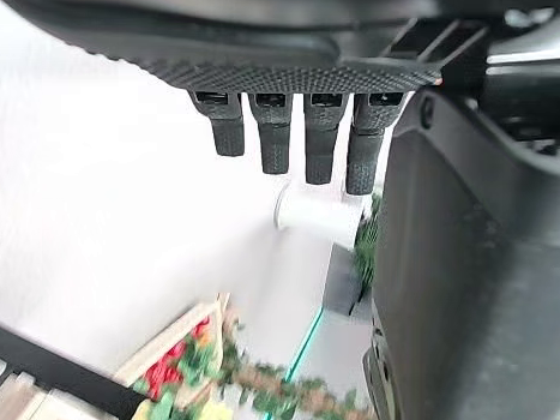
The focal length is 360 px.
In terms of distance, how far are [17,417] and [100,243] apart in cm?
56.7

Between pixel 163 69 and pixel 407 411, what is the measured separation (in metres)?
0.09

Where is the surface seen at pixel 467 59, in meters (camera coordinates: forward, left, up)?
(0.053, -0.028, 0.022)

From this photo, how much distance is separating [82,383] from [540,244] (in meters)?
0.43

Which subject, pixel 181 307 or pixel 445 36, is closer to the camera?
pixel 445 36

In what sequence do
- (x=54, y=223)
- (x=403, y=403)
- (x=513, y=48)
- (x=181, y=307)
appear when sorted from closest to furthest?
(x=513, y=48)
(x=403, y=403)
(x=54, y=223)
(x=181, y=307)

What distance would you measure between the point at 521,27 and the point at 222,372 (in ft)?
4.79

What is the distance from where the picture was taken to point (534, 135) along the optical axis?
0.05 meters

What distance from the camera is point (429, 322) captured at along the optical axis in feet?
0.22

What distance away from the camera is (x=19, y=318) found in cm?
68.6

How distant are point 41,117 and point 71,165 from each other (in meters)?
0.11

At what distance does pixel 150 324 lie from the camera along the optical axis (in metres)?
1.08

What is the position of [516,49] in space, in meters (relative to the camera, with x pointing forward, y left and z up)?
(0.049, -0.033, 0.022)

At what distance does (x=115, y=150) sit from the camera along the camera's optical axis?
2.681 feet

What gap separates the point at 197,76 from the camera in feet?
0.25

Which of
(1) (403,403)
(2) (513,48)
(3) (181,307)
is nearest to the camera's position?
(2) (513,48)

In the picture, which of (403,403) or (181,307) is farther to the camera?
(181,307)

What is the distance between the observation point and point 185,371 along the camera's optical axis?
114.6 cm

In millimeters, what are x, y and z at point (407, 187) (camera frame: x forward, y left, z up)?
(69, -25, 4)

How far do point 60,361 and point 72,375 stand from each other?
0.91 inches

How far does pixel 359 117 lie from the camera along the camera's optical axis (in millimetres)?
118

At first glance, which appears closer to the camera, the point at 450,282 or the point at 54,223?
the point at 450,282

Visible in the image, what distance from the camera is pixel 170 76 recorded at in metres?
0.08
